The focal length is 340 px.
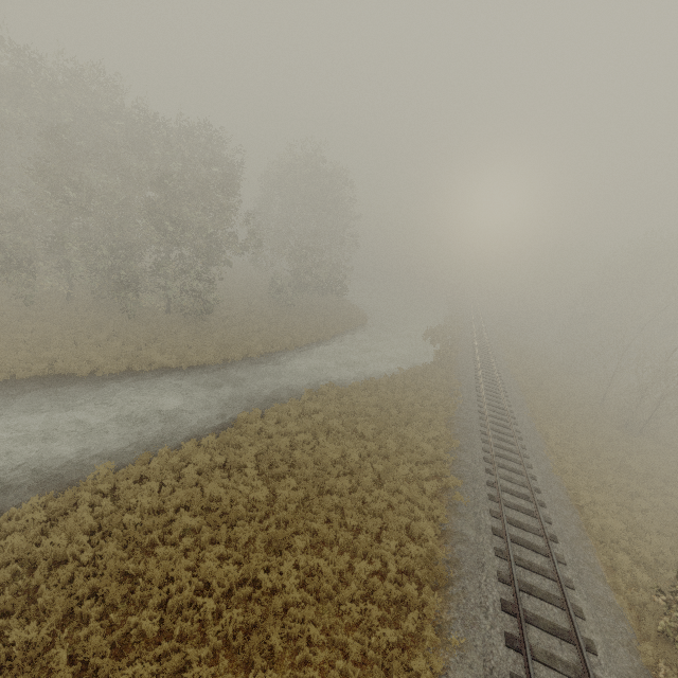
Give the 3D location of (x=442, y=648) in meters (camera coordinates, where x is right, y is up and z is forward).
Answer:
(2.70, -8.10, 8.86)

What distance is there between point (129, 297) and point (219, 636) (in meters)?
22.0

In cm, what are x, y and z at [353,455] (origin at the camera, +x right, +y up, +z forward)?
(66, -537, 1570)

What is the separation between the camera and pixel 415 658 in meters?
8.80

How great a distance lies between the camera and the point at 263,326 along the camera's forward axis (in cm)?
3186

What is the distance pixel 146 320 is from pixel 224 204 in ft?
36.2

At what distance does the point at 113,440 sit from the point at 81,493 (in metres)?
3.53

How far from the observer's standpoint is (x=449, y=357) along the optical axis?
33.1 metres

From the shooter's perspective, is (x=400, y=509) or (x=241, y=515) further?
(x=400, y=509)

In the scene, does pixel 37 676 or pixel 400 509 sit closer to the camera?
pixel 37 676

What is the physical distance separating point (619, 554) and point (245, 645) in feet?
46.3

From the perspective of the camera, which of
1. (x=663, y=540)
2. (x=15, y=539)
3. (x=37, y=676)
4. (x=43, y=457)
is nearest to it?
(x=37, y=676)

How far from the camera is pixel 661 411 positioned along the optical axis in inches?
944

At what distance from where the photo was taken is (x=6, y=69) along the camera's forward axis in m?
19.5

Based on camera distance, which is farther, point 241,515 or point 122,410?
point 122,410

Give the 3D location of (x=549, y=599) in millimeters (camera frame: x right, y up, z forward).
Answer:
(6518, -8061, 10508)

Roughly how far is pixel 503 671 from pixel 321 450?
364 inches

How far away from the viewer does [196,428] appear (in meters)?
15.9

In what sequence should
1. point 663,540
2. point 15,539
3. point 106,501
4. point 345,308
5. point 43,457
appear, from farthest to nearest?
point 345,308
point 663,540
point 43,457
point 106,501
point 15,539

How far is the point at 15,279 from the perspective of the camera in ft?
68.6

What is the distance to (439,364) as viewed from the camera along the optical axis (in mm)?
31859
